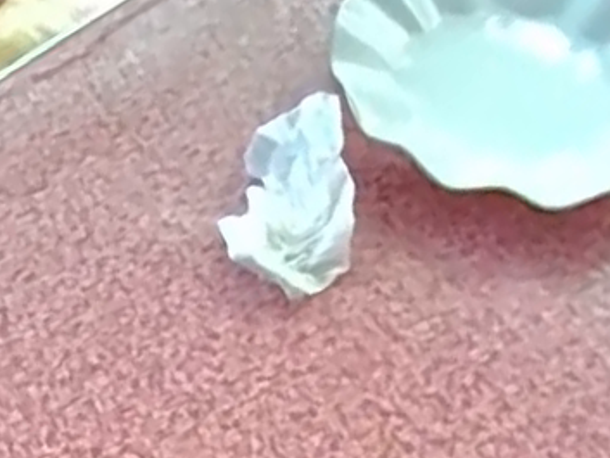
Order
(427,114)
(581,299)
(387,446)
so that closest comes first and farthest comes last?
(387,446) < (581,299) < (427,114)

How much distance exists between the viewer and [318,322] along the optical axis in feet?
1.483

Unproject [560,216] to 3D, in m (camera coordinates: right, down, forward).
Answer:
(0.118, -0.005, 0.499)

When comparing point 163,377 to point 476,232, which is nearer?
point 163,377

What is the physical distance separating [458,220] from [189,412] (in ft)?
0.533

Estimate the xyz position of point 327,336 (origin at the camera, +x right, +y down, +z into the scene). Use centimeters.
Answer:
(0.9, 4.7, 44.8)

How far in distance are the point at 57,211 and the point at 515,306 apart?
216 mm

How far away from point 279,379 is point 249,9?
243 mm

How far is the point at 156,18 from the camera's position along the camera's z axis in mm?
570

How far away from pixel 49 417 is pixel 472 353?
0.597 feet

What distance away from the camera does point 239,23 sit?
57.6 centimetres

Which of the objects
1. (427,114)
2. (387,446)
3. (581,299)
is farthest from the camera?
(427,114)

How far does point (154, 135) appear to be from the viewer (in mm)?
519

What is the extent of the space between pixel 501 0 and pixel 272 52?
12.8cm

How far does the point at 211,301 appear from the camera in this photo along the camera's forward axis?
1.492ft

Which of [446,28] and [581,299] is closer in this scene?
[581,299]

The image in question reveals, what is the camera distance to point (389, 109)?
0.517 m

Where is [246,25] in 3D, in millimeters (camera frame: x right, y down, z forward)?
(-33, -112, 577)

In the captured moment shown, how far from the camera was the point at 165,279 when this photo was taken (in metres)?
0.462

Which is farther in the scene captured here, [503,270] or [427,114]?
[427,114]

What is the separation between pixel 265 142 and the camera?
49.1cm

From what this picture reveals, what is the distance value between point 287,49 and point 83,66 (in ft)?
0.363

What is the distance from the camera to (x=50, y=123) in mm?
518
